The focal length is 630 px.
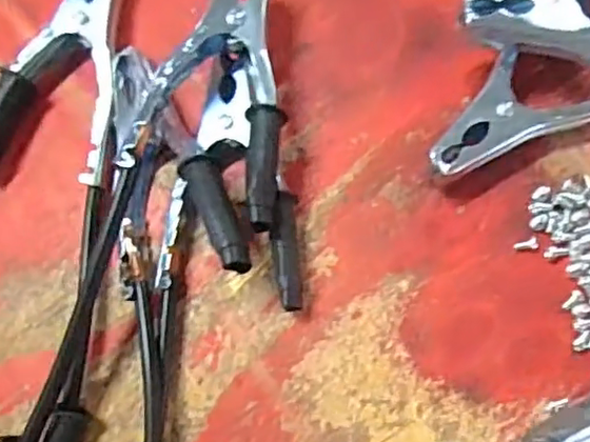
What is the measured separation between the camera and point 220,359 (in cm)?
33.3

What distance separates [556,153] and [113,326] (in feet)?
0.852

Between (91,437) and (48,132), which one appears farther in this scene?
(48,132)

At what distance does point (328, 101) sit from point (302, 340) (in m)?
0.136

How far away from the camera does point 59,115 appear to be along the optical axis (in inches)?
15.32

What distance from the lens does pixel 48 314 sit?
35.4 centimetres

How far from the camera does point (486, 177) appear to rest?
346 mm

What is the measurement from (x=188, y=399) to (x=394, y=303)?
12.3cm

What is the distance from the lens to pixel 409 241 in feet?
1.115

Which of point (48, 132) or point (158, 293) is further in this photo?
point (48, 132)

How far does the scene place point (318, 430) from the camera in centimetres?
31.7

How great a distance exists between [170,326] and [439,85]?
20.0 centimetres

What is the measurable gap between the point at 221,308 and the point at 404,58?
173mm

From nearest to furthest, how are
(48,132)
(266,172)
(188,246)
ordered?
1. (266,172)
2. (188,246)
3. (48,132)

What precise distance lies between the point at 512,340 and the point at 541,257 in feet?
0.152

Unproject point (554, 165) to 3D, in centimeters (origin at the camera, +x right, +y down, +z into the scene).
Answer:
(14.0, -2.7, 34.3)

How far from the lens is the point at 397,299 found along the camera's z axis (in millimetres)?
331

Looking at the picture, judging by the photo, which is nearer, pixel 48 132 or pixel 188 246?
pixel 188 246

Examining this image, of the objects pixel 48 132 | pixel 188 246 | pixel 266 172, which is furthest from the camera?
pixel 48 132

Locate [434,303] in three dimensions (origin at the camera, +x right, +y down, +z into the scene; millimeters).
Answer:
(74, 45, 328)

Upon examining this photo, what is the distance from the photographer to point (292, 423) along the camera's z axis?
12.61 inches

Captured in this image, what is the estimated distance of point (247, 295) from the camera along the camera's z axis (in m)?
0.342

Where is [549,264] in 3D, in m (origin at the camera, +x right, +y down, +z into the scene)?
(0.133, 0.024, 0.325)
